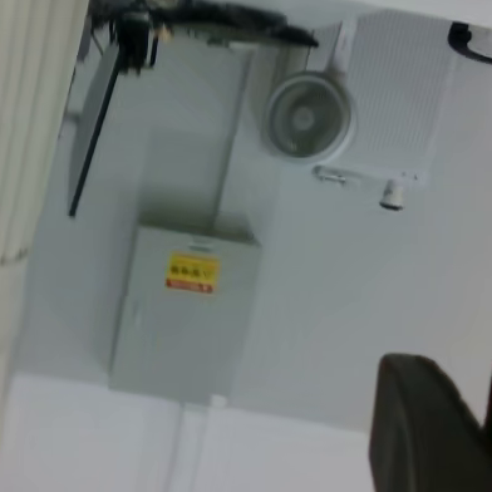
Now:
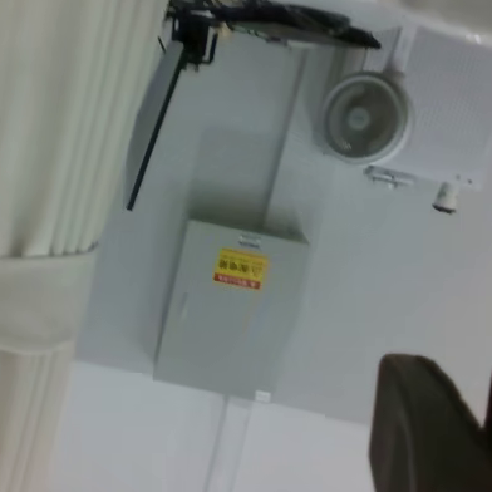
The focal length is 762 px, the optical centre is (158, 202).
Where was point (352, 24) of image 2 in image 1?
[288, 22]
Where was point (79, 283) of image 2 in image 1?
[7, 293]
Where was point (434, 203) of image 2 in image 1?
[381, 201]
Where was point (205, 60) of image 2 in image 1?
[146, 64]
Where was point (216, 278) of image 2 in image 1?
[168, 283]
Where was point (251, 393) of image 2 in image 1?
[207, 399]
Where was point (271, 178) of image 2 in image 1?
[220, 181]
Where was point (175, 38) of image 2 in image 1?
[112, 41]
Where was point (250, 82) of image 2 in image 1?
[195, 85]
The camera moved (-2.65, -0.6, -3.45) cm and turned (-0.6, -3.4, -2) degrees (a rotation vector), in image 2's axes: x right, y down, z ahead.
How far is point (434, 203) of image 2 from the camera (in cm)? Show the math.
Match in image 1: (381, 201)
Lens distortion: small
Without the rotation = (381, 201) rotated by (0.6, 3.4, 2) degrees = (431, 202)
Shift in x = 431 − 434 = -3 px, too small to triangulate
Depth ≈ 334.1 cm
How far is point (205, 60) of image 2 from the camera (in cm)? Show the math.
Match in image 1: (146, 64)
Lens distortion: small
Without the rotation = (146, 64) rotated by (0.6, 3.4, 2) degrees = (196, 56)
Shift in x = 196 − 205 = -9 px, too small to triangulate
Depth ≈ 239.9 cm
